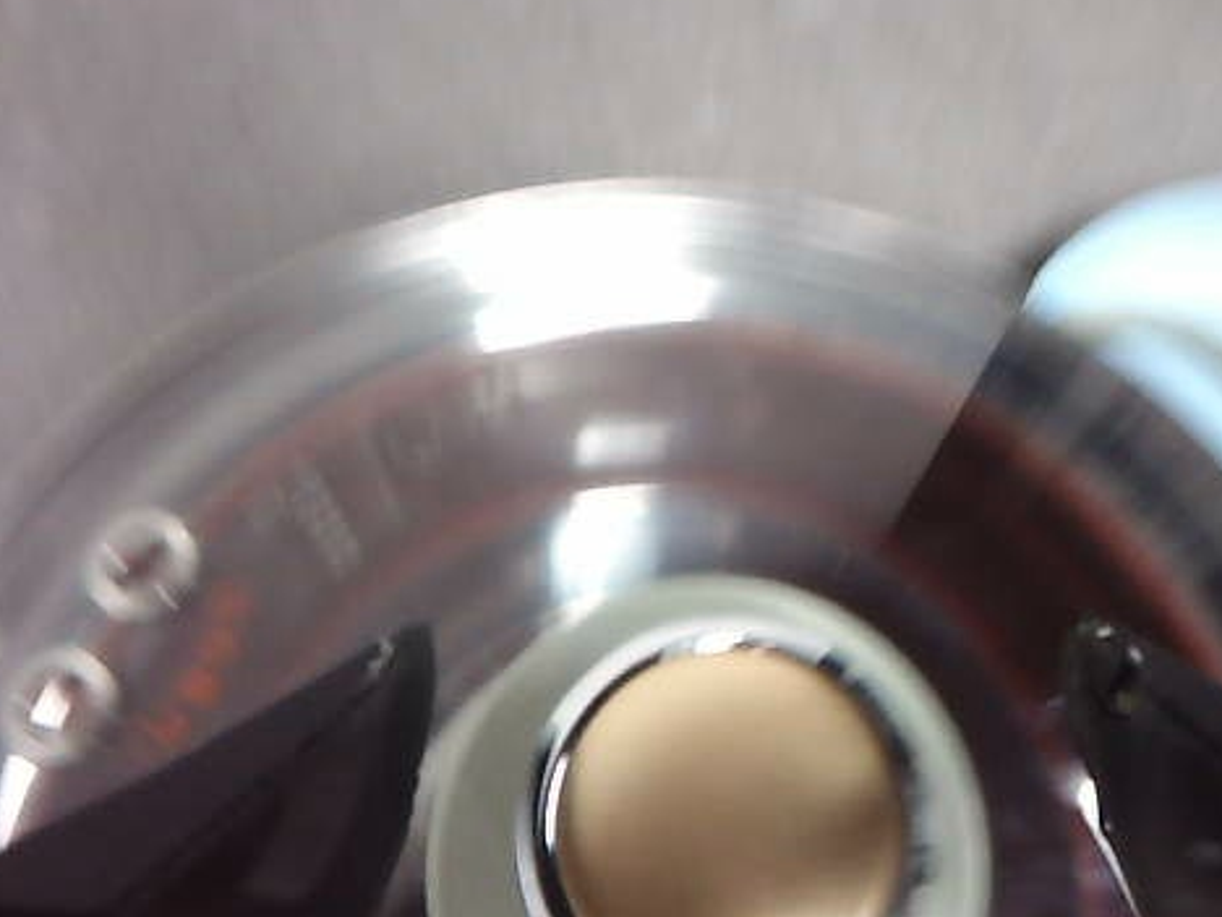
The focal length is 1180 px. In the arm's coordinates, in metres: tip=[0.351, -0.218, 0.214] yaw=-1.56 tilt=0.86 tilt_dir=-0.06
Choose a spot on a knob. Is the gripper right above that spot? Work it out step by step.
Knob: pixel (721, 824)
Spot straight below the gripper: (748, 676)
Gap right in the image ≈ -0.003 m
Gap up in the image ≈ -0.016 m
Image right, in the arm's axes = (cos(yaw), sin(yaw)) = (cos(-1.56), sin(-1.56)) = (0.011, -1.000)
Image up, in the arm's axes = (-sin(yaw), cos(yaw)) = (1.000, 0.011)
Move = gap right × image right + gap up × image up = -0.003 × (0.011, -1.000) + (-0.016) × (1.000, 0.011) = (-0.016, 0.003) m
Goal = tip + move = (0.351, -0.218) + (-0.016, 0.003) = (0.335, -0.215) m
Distance to move = √((-0.016)² + 0.003²) = 0.016 m
Lined up (within 0.02 m)? 0.016 < 0.02, so yes
